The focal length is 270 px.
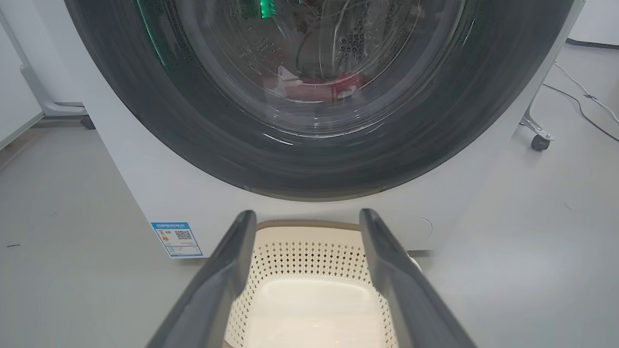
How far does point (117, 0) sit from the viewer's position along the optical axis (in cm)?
21.8

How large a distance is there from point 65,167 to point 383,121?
89.9cm

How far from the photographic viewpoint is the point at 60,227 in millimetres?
569

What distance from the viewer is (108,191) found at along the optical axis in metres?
0.657

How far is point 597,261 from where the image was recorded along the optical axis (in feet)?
1.815

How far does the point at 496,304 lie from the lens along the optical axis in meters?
0.470

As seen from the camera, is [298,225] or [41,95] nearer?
[298,225]

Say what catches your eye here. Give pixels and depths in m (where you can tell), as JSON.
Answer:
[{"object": "cable", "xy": [600, 103]}, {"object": "wheeled stand", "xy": [540, 143], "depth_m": 0.886}, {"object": "basket", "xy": [304, 252], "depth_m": 0.457}]

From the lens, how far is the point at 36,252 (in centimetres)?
51.4

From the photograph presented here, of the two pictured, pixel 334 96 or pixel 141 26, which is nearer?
pixel 141 26

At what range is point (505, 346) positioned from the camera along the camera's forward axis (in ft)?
1.360

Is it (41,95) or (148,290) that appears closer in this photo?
(148,290)

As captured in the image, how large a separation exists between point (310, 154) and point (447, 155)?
0.164 meters

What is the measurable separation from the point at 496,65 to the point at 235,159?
0.296 meters

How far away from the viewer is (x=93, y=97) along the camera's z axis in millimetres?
284

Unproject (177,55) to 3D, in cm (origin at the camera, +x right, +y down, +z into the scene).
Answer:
(-13.6, -12.2, 26.6)

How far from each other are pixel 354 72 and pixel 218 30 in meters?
0.177

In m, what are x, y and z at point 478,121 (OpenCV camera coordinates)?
(0.187, -0.058, 0.290)
